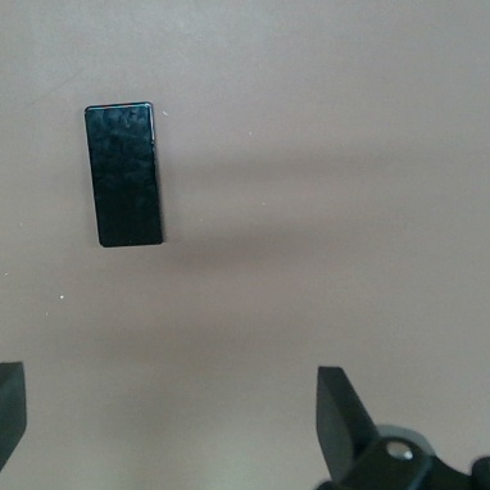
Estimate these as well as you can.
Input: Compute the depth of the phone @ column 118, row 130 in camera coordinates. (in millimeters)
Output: 539 millimeters.
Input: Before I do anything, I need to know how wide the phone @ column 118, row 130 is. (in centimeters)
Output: 7.1 centimeters.
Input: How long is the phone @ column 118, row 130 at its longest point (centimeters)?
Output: 15.8 centimeters.
